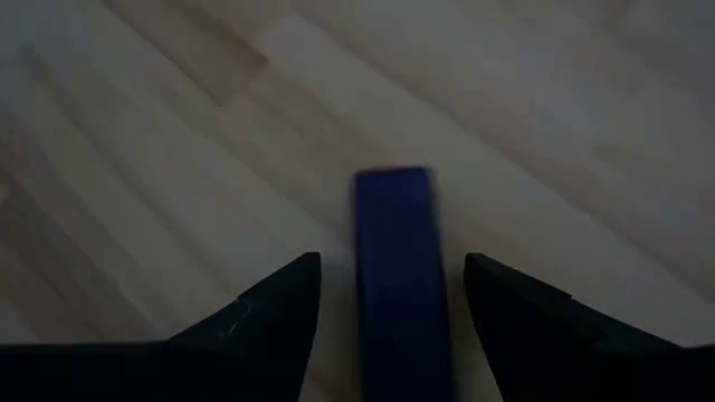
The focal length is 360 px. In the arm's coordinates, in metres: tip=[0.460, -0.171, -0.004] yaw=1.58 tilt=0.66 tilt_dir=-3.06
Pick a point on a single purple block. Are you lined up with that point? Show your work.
Single purple block: pixel (399, 268)
Going straight down, the gripper lands at: (395, 265)
Error right in the picture: about 0.000 m
Error up in the picture: about -0.002 m
Picture right, in the arm's axes = (cos(yaw), sin(yaw)) = (cos(1.58), sin(1.58)) = (-0.009, 1.000)
Picture up, in the arm's axes = (-sin(yaw), cos(yaw)) = (-1.000, -0.009)
Move = error right * picture right + error up * picture up = 0.000 * (-0.009, 1.000) + (-0.002) * (-1.000, -0.009) = (0.002, 0.000) m
Target = tip + move = (0.460, -0.171) + (0.002, 0.000) = (0.462, -0.171) m
Distance to move = sqrt(0.002^2 + 0.000^2) = 0.002 m
Lined up (within 0.02 m)? 0.002 < 0.02, so yes
